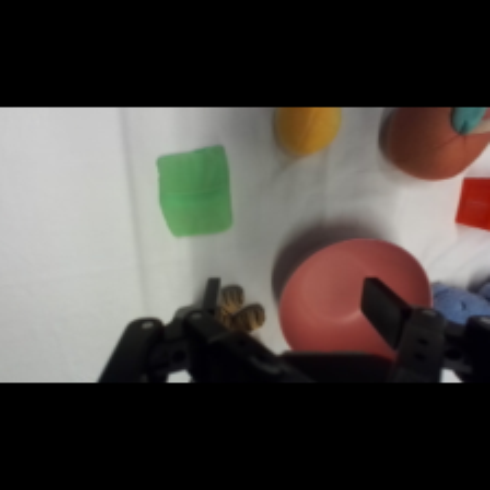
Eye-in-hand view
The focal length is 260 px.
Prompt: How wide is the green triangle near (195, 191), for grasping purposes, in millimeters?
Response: 73

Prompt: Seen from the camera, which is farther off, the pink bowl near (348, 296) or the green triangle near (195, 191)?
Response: pink bowl

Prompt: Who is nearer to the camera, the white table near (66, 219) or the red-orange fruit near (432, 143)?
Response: red-orange fruit

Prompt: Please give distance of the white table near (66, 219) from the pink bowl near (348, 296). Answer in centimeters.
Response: 38.1

